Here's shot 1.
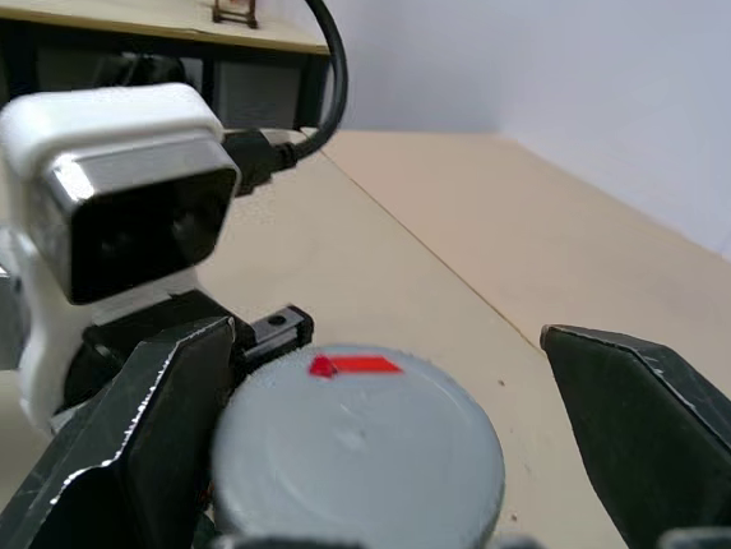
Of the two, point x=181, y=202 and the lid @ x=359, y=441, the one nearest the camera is the lid @ x=359, y=441.
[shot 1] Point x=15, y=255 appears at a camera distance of 4.8 inches.
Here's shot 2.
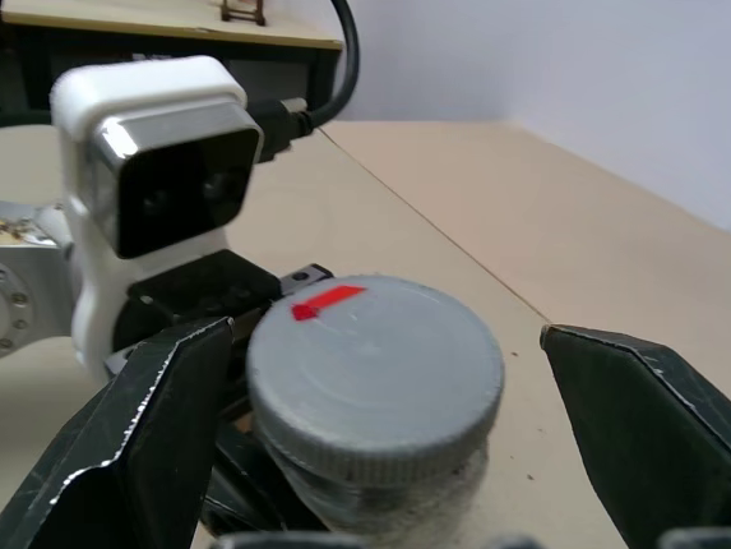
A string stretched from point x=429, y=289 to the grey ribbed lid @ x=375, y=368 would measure 1.1 inches.
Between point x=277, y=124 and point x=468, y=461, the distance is 4.5 inches.
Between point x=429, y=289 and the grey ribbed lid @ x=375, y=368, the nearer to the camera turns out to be the grey ribbed lid @ x=375, y=368.
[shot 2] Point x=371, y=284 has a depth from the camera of 4.6 inches.
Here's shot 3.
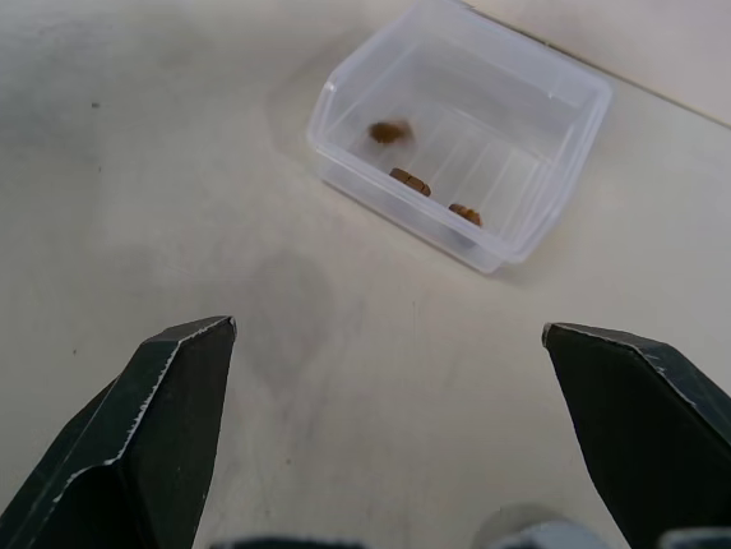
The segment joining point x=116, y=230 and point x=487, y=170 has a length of 6.6 inches.
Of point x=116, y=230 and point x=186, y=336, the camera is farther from point x=116, y=230.
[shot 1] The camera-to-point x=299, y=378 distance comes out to 3.4 inches.
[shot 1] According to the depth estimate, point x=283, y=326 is 6.3 inches from the camera.
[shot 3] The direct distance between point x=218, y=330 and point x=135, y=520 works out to 1.5 inches.
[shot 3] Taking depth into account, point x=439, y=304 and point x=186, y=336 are 5.2 inches apart.
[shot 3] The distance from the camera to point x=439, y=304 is 7.8 inches.
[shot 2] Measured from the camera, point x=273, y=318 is 4.1 inches away.
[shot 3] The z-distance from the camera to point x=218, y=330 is 3.7 inches.
